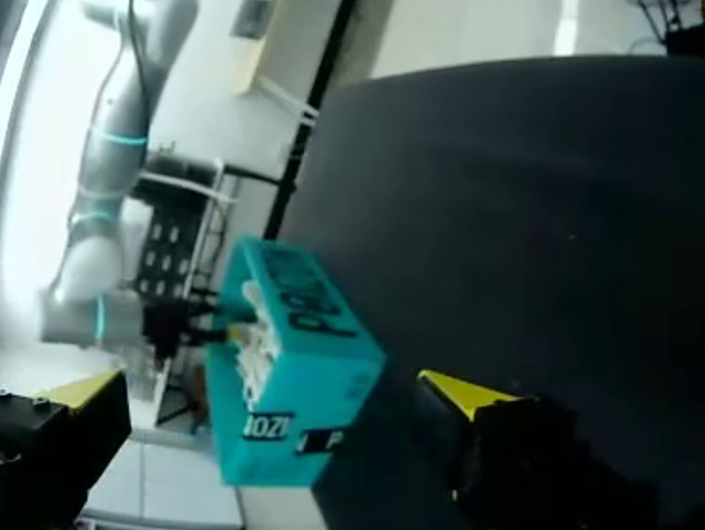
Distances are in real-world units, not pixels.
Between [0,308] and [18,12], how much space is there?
8.650 ft

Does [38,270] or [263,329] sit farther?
[38,270]

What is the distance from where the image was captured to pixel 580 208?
331 mm

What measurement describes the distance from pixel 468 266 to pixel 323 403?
0.863 ft

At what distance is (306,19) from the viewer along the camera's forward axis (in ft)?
9.551

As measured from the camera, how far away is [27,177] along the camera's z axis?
238.3cm

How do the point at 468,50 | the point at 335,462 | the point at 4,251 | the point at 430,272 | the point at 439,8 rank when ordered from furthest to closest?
the point at 4,251, the point at 439,8, the point at 468,50, the point at 335,462, the point at 430,272

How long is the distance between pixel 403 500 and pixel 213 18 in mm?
3259

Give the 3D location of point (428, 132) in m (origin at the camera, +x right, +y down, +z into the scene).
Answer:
(0.118, -0.193, 0.567)

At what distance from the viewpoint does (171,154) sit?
8.345 feet

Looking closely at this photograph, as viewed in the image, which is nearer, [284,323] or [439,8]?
[284,323]

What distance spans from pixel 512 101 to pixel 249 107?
290.6cm

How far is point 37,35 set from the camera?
199.7 centimetres

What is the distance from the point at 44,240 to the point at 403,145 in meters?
3.291

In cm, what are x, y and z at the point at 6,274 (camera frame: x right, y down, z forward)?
(-299.4, 16.5, 256.5)

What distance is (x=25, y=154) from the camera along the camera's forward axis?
7.588ft

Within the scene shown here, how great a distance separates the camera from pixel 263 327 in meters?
0.718

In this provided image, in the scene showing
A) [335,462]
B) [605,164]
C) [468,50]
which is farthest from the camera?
[468,50]

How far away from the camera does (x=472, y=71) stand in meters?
0.493

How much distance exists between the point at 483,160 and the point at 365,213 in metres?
0.267

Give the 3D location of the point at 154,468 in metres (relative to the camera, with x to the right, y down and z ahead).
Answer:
(-1.493, 1.698, 2.660)

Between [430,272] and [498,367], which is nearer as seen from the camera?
[498,367]

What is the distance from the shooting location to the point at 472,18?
1662 millimetres
